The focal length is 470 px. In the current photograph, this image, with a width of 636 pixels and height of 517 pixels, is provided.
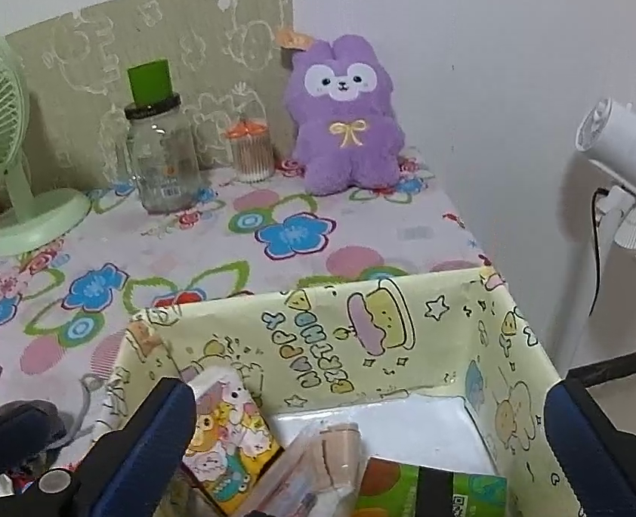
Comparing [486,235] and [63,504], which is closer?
[63,504]

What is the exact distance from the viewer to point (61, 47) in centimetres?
57.5

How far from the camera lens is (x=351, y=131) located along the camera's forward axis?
0.538 metres

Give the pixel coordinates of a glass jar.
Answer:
(158, 159)

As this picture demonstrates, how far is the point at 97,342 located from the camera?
0.374 meters

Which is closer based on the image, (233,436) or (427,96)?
(233,436)

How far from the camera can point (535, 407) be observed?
0.174m

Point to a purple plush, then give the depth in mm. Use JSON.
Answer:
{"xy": [347, 117], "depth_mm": 539}

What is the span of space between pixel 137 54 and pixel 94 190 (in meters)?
0.222

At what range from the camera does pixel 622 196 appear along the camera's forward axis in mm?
577

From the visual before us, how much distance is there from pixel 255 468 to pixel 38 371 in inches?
9.79

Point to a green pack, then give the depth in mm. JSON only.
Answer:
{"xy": [433, 510], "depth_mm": 187}

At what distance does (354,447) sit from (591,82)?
0.722 m

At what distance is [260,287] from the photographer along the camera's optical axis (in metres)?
0.416

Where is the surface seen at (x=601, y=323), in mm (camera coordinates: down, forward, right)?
(155, 944, 664)

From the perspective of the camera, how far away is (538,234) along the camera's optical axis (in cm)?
79.3

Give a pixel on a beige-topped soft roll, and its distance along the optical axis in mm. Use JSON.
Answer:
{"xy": [331, 469], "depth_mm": 199}

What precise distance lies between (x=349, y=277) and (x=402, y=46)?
388 millimetres

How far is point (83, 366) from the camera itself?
350mm

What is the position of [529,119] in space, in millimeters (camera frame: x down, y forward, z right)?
(-228, 676, 338)

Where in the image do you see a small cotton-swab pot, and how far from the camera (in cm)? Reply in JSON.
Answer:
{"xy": [252, 151], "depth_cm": 60.1}

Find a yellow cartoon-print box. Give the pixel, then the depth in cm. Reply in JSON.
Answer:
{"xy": [373, 336], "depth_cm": 24.5}

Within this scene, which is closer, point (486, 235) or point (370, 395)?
point (370, 395)
